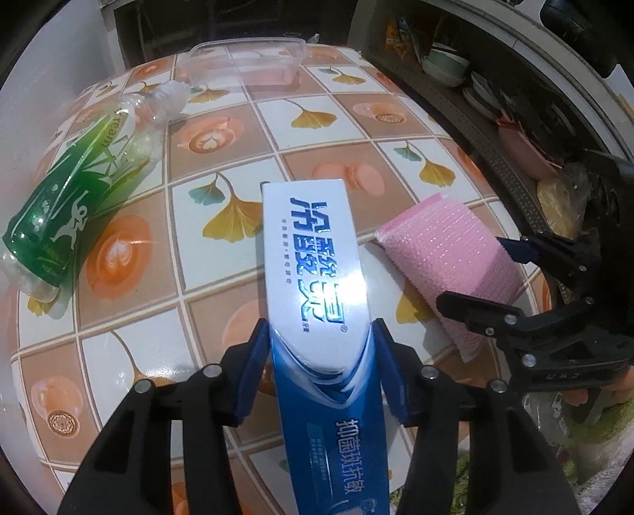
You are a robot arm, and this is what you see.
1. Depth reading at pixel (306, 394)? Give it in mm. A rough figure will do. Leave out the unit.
97
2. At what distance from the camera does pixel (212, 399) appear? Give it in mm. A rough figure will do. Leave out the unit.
65
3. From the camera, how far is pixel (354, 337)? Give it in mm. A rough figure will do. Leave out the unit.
108
